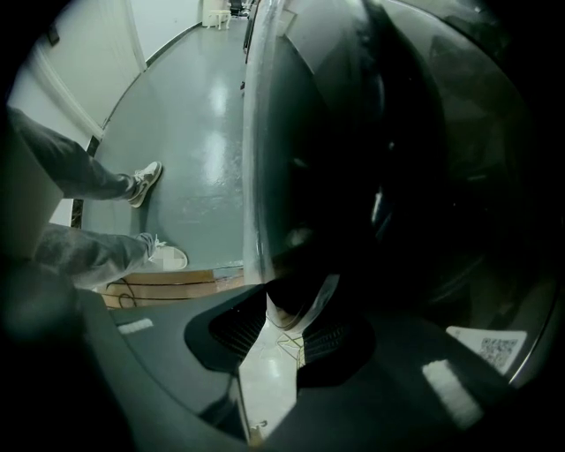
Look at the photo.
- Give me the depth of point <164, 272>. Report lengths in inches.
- 22 inches
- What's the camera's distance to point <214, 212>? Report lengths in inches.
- 25 inches
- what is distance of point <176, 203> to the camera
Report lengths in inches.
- 23 inches
